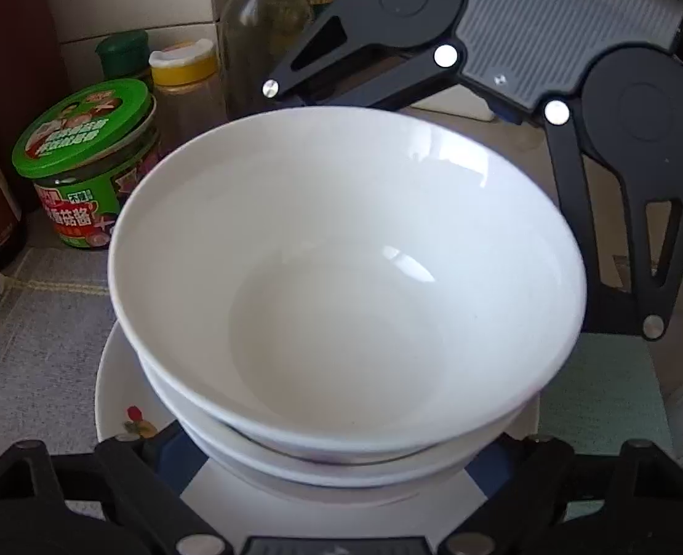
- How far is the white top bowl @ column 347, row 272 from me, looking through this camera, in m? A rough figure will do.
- 0.14 metres.
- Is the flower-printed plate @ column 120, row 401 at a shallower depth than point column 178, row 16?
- Yes.
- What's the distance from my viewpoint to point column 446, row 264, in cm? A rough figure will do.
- 14 centimetres.
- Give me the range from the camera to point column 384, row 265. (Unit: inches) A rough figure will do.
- 6 inches.
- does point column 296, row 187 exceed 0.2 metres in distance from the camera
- No.
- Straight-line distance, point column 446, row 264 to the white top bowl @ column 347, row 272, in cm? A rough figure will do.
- 3 centimetres.
